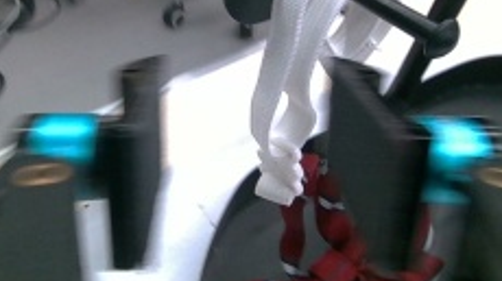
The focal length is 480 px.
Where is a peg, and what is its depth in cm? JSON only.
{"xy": [404, 18], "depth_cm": 10.4}
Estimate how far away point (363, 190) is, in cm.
8.4
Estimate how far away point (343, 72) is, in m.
0.094
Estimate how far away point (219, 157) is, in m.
0.299
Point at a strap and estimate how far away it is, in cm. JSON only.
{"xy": [295, 83], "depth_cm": 9.8}
